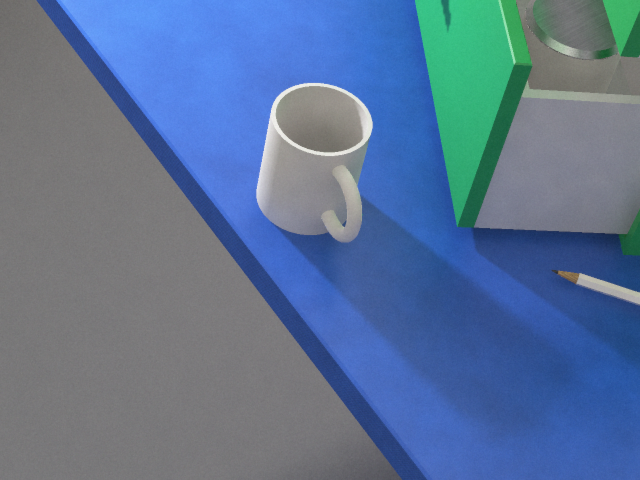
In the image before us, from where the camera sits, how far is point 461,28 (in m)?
1.016

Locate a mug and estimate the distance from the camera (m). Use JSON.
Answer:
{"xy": [311, 177], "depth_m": 0.948}

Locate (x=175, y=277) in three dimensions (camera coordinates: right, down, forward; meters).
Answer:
(-0.187, 0.048, 1.853)

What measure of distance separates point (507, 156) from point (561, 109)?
0.052 metres

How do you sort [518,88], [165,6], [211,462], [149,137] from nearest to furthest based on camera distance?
[518,88] → [149,137] → [165,6] → [211,462]

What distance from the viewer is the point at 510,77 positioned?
898 millimetres

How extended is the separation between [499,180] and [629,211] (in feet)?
0.344

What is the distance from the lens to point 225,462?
1685 millimetres

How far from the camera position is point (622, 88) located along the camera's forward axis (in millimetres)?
1130

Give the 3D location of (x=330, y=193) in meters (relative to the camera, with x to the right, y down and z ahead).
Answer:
(0.007, -0.031, 0.963)

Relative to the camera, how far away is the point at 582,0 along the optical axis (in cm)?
101.5

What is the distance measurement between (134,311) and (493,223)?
0.879 m

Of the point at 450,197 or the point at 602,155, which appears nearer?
the point at 602,155

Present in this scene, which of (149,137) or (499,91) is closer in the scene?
(499,91)

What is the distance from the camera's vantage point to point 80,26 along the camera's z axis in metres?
1.093

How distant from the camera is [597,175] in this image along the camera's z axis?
97.9 cm

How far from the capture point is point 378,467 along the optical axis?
171.4 cm

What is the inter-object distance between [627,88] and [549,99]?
0.234m
